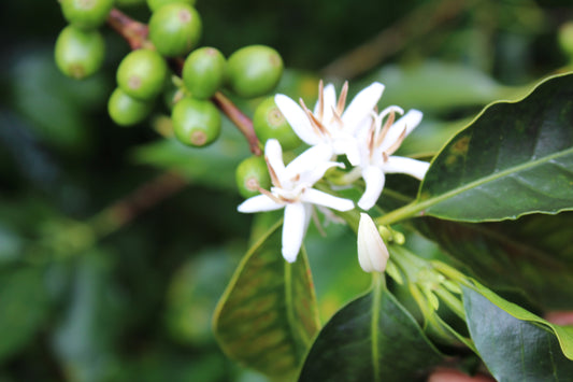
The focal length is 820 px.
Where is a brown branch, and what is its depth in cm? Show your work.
Location: (176, 65)
Edges: (111, 12), (260, 150)
Size in the image = √((260 − 111)² + (150 − 12)²) = 203 px
Physical size ≈ 5.3 cm
Distance from the camera = focal length × physical size / size in the image = 820 × 5.3 / 203 = 21.4 cm
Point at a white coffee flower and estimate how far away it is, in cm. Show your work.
Location: (295, 193)
Edges: (285, 258), (302, 153)
Size in the image = √((302 − 285)² + (258 − 153)²) = 106 px
Physical size ≈ 2.4 cm
Distance from the camera = focal length × physical size / size in the image = 820 × 2.4 / 106 = 18.6 cm
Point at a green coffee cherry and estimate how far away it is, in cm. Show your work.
Location: (254, 70)
Edges: (228, 84), (280, 57)
Size in the image = √((280 − 228)² + (84 − 57)²) = 59 px
Physical size ≈ 1.5 cm
Distance from the camera = focal length × physical size / size in the image = 820 × 1.5 / 59 = 20.8 cm
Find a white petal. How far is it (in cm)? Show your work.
Location: (294, 230)
Edges: (289, 262), (297, 203)
Size in the image = √((297 − 289)² + (262 − 203)²) = 60 px
Physical size ≈ 1.3 cm
Distance from the camera = focal length × physical size / size in the image = 820 × 1.3 / 60 = 17.8 cm
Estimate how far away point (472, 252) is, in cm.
21.0
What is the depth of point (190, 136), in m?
0.199
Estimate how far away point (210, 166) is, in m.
0.306
